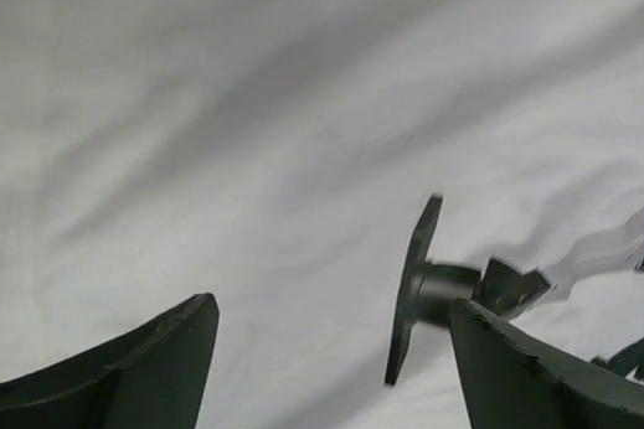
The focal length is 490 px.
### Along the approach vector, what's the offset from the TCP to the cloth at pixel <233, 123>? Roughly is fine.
About 9 cm.

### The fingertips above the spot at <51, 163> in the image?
No.

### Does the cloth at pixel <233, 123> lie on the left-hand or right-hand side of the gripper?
Left.

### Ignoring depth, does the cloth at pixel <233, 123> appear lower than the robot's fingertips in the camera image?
No.

